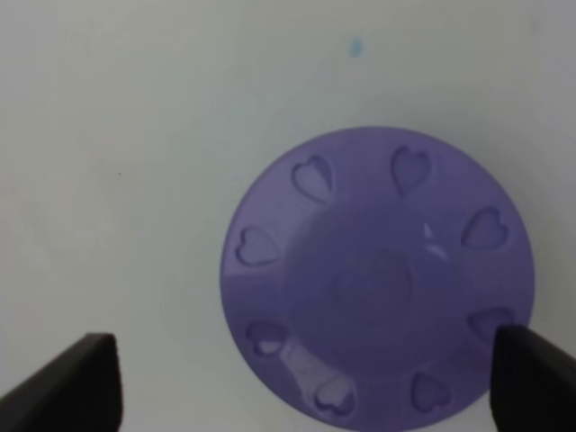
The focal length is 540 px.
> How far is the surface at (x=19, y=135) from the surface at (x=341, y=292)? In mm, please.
134 millimetres.
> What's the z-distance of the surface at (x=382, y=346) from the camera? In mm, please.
137 millimetres.
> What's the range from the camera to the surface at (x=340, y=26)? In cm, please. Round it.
18 centimetres.
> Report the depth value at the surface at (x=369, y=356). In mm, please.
137 millimetres.
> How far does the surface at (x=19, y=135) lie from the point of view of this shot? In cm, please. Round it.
20 centimetres.
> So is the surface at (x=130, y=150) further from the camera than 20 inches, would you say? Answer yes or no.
No.
